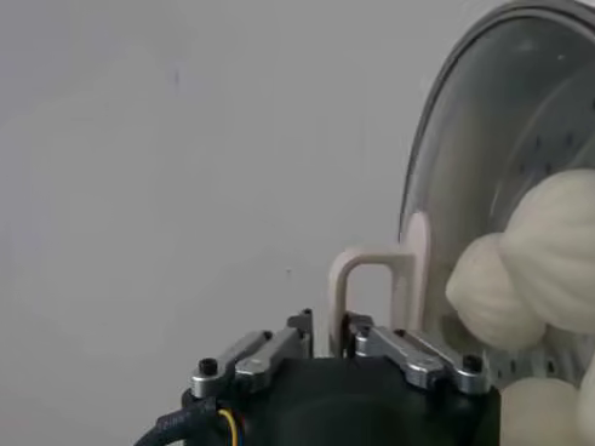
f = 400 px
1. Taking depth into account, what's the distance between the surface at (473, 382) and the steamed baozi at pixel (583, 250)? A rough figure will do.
Approx. 8 centimetres
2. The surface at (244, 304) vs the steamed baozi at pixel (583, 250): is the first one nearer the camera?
Nope
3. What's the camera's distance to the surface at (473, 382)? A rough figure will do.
Approx. 15 centimetres
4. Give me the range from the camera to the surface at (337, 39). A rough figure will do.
Approx. 45 centimetres
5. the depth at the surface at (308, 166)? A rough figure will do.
Approx. 47 centimetres
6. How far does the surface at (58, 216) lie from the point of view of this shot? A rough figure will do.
Approx. 50 centimetres
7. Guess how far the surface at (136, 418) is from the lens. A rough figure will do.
Approx. 52 centimetres
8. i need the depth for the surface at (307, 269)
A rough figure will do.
Approx. 48 centimetres
